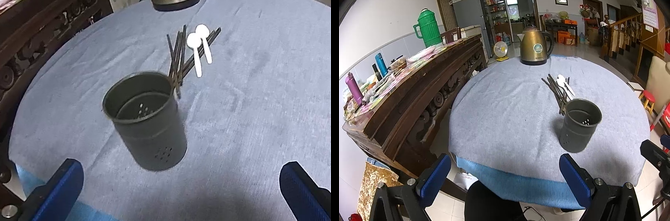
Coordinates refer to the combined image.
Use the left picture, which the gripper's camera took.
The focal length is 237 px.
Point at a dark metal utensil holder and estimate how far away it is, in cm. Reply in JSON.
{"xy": [146, 119], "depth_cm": 22.4}
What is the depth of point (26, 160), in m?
0.332
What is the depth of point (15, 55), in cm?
50.9
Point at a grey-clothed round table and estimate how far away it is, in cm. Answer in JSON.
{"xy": [272, 90], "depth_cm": 35.7}
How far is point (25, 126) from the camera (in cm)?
40.6
